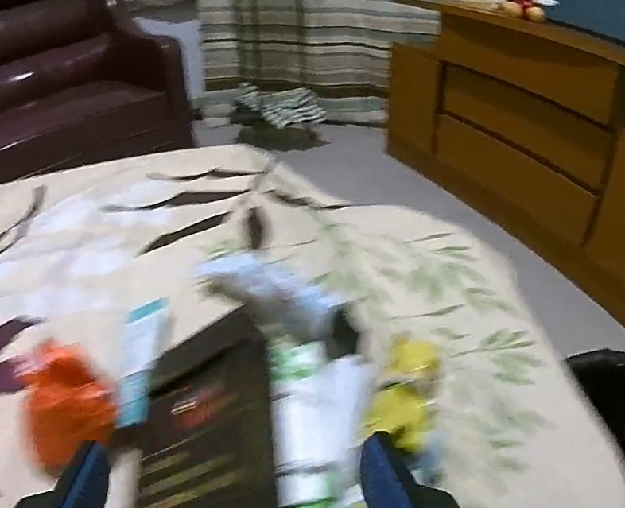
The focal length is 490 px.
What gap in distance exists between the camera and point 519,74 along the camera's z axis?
4.144 feet

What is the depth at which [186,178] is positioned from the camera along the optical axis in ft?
1.443

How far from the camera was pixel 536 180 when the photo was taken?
4.445ft

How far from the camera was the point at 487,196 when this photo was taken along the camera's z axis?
1572 mm

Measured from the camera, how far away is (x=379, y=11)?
1.998 m

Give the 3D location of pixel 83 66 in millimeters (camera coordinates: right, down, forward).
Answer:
(-946, -850, 1841)

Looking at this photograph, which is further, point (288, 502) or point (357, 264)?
point (357, 264)

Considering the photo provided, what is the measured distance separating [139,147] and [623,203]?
63.39 inches

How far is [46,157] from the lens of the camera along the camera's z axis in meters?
1.468

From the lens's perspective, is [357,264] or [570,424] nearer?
[570,424]

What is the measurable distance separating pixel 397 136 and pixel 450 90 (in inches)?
15.07

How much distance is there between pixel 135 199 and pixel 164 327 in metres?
0.196

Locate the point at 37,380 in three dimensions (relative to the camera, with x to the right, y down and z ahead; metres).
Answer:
(-0.110, 0.049, 0.170)

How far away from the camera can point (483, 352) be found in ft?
0.770

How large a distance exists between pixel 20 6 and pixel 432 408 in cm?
231.6

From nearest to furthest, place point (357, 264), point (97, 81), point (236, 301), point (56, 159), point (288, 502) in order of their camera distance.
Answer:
point (288, 502) → point (236, 301) → point (357, 264) → point (56, 159) → point (97, 81)

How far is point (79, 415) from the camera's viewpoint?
16.2 cm

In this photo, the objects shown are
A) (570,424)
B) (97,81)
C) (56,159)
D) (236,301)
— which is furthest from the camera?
(97,81)

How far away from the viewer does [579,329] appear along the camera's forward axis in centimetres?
115.5

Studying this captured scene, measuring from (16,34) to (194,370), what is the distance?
217.9 centimetres

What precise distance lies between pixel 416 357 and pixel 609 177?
1.195 m

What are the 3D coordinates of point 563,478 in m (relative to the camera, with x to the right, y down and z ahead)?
(0.112, 0.089, 0.173)

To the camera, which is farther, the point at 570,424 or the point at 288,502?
the point at 570,424
